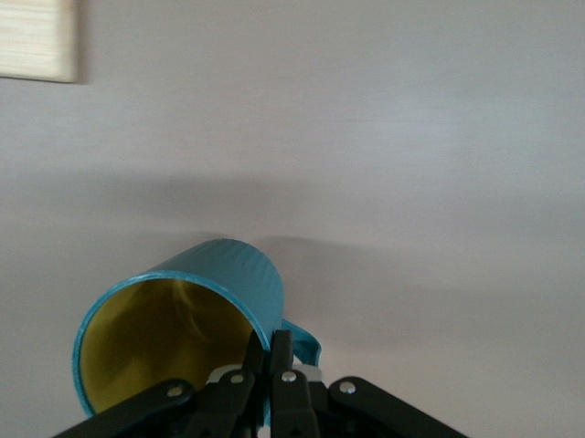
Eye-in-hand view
Give me the depth of the spot at [115, 160]. 26.1 cm
Does the spot at [504, 23] fall at a range of less than 60 cm from the camera? Reply YES or NO. YES
Camera distance of the cup located at [187, 319]? 23.3 cm
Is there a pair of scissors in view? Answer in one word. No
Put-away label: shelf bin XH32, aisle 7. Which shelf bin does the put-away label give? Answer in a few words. Bin XH32
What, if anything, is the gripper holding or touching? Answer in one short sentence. The gripper is at a blue cup with a yellow inside.
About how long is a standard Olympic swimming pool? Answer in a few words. 50 metres
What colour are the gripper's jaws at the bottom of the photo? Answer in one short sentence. The gripper's jaws are black.
